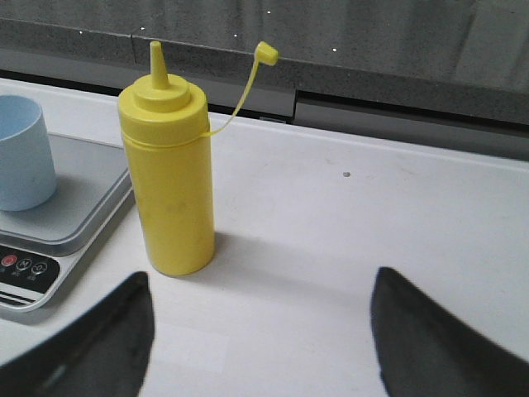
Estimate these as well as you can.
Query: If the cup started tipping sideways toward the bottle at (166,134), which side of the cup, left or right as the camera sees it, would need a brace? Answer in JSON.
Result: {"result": "right"}
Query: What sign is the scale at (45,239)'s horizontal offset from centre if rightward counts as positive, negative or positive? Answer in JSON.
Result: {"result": "negative"}
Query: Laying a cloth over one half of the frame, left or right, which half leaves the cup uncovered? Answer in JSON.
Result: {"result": "right"}
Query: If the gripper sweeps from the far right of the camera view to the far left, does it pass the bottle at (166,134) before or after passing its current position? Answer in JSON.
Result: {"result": "after"}
